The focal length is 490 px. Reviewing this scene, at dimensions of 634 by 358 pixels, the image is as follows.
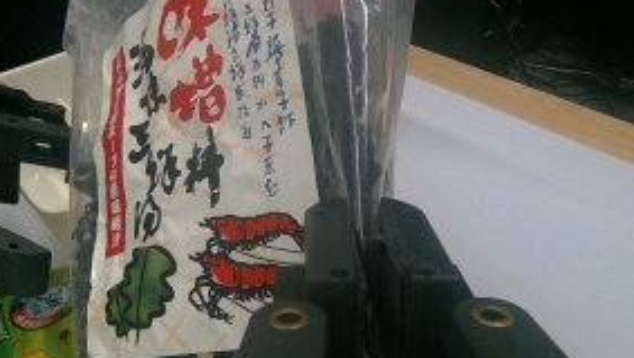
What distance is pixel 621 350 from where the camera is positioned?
273mm

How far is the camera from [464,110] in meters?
0.47

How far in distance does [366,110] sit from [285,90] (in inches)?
0.85

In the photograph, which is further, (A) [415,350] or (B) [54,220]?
(B) [54,220]

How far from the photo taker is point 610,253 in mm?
328

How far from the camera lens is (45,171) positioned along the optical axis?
34.0 cm

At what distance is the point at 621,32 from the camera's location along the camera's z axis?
1697 mm

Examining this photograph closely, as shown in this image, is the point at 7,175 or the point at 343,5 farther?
the point at 7,175

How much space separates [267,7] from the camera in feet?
0.41

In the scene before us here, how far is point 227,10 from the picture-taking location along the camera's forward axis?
13.1 cm

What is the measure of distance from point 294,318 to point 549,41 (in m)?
2.25

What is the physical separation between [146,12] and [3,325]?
22.9cm

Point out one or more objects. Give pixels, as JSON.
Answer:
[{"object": "bag", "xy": [213, 159]}]

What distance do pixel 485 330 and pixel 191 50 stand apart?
0.10 meters

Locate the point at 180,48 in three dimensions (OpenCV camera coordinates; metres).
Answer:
(-0.038, -0.036, 0.137)

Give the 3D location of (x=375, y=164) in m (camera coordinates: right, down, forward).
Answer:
(0.012, -0.003, 0.100)

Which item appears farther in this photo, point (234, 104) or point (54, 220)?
point (54, 220)

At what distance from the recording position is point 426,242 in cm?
8.8
